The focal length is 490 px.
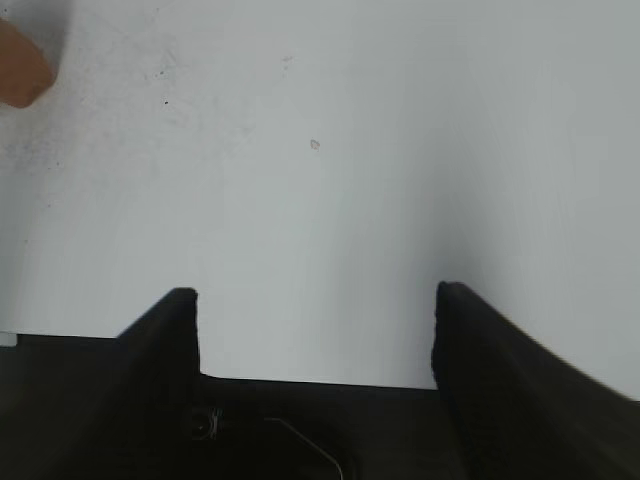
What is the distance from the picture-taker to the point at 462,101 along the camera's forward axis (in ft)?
1.332

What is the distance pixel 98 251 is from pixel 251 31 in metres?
0.231

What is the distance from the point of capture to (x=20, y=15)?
469 mm

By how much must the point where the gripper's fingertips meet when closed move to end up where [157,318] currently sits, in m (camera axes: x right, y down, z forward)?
(-0.032, -0.006, -0.022)

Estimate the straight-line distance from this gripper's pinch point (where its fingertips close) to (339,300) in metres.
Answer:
0.253

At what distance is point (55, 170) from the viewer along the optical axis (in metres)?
0.419

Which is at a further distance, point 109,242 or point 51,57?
point 51,57

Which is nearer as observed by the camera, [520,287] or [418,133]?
[520,287]

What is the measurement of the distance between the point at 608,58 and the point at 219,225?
1.134ft

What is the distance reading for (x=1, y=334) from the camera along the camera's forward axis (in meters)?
0.391

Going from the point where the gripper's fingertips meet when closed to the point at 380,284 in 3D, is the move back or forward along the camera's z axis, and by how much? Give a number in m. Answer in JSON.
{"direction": "forward", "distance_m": 0.250}

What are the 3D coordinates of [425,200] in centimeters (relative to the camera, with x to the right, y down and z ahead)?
(8.1, -1.7, 38.5)

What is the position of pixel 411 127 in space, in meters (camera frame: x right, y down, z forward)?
(0.073, -0.077, 0.403)

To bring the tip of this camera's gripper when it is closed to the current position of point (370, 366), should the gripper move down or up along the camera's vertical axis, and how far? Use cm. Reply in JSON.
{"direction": "down", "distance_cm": 8.0}

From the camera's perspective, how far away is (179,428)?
106 mm

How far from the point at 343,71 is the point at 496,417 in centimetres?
37.6

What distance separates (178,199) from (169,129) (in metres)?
0.065

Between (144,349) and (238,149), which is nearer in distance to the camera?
(144,349)

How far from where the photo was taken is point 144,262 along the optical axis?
0.392 meters

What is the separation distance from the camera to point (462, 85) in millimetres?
410

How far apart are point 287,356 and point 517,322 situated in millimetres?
169

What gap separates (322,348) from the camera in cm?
36.3

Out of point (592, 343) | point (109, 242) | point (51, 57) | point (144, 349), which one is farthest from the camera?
point (51, 57)

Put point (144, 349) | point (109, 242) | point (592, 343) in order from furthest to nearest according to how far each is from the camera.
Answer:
point (109, 242) > point (592, 343) > point (144, 349)

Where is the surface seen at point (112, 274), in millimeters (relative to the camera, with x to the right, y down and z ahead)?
(-166, 42, 391)

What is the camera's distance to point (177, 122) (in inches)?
16.64

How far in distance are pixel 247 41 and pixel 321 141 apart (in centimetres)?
12.0
